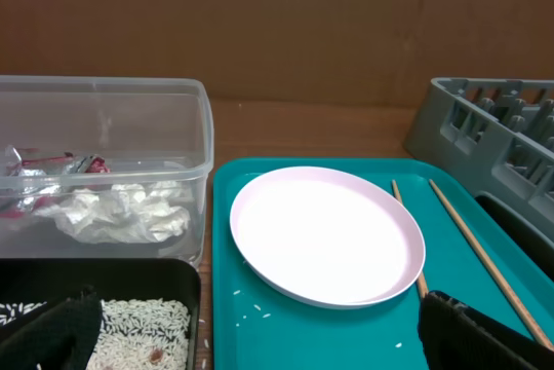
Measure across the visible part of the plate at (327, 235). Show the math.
True size ≈ 18.3 cm
Edges: (230, 213), (423, 262)
Size in pixels = √((423 - 230)² + (262 - 213)²) = 199 px
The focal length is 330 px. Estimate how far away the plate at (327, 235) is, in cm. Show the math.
Depth = focal length × true size / size in pixels = 330 × 18.3 / 199 = 30.3 cm
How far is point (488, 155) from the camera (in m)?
0.373
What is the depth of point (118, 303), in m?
0.254
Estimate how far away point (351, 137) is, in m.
0.525
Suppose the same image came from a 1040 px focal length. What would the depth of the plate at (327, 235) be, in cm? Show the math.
Depth = focal length × true size / size in pixels = 1040 × 18.3 / 199 = 95.6 cm
